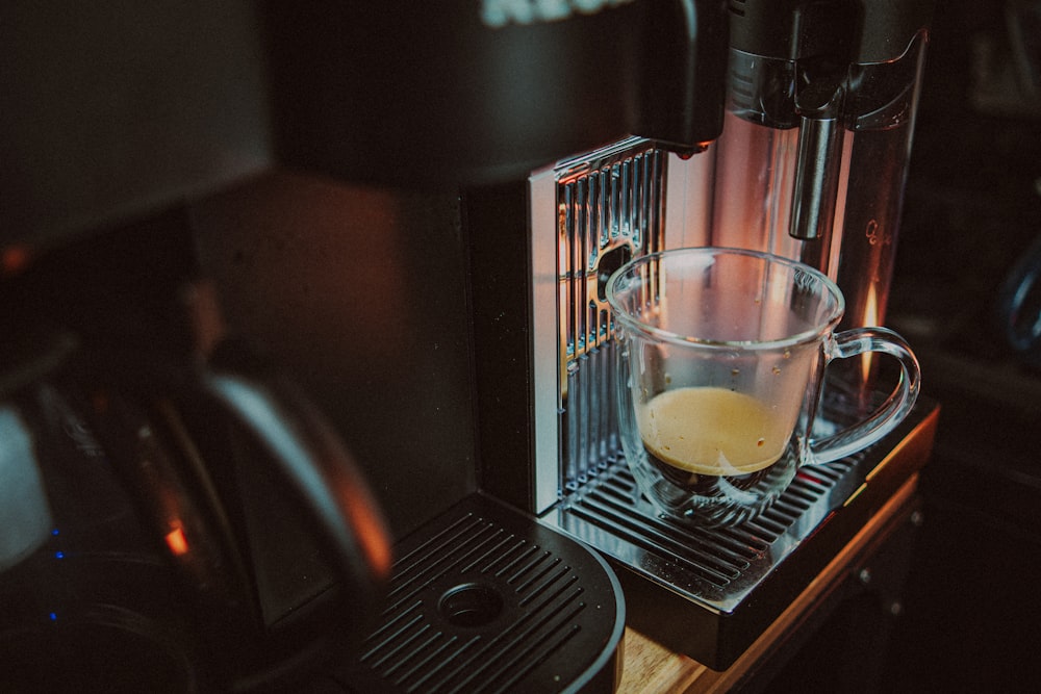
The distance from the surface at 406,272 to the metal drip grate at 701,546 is 150 millimetres.
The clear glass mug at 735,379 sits 550 millimetres from the camera.
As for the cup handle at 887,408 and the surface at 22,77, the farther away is the cup handle at 887,408.
